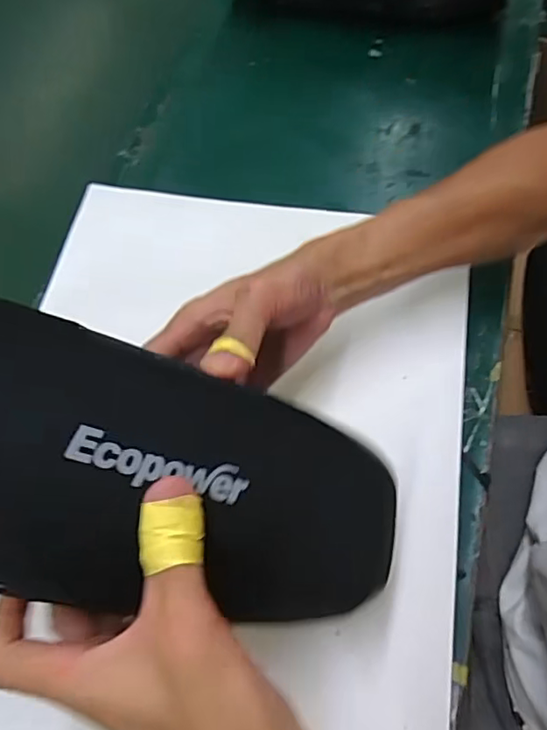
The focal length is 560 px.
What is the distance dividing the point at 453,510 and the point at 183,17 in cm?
88.2

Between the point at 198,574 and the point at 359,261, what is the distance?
0.779 ft

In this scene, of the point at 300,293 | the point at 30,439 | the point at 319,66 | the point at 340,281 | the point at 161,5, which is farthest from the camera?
the point at 161,5

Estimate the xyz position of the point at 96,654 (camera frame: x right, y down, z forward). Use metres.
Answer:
(-0.074, 0.121, 0.244)

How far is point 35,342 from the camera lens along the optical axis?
27.7cm

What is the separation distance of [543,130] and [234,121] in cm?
32.1

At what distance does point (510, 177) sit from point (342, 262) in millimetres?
136

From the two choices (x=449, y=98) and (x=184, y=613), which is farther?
(x=449, y=98)

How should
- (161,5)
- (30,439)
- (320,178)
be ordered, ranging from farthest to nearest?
(161,5) > (320,178) > (30,439)

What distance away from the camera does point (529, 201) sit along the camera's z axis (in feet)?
1.261

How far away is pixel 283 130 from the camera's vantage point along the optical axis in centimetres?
58.5

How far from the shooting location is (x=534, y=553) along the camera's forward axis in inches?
18.70

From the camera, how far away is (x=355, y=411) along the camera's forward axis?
445 millimetres

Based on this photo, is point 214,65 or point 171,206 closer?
point 171,206

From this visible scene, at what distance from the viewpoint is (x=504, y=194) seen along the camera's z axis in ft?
1.261

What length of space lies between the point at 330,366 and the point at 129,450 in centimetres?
23.7

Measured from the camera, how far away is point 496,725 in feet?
1.589

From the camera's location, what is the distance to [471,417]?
0.437 meters

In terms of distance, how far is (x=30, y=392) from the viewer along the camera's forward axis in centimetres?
27.9

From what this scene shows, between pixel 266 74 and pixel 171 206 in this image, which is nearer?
pixel 171 206

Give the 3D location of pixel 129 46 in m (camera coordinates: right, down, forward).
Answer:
(-0.242, -0.542, 0.952)

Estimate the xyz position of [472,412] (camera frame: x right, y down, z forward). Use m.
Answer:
(0.158, 0.037, 0.438)

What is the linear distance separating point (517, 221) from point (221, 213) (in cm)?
28.1
